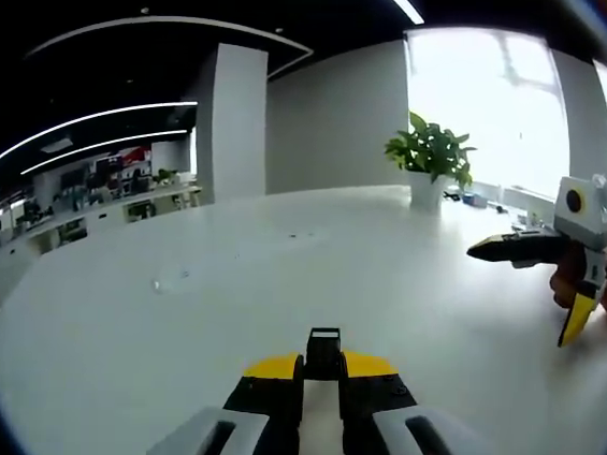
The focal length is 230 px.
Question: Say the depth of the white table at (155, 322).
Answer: About 6.8 inches.

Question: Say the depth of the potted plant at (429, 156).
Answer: About 26.5 inches.

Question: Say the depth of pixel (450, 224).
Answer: About 20.0 inches.

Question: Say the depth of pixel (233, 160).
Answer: About 93.7 inches.

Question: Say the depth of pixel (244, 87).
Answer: About 85.6 inches.

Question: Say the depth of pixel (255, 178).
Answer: About 103.3 inches.

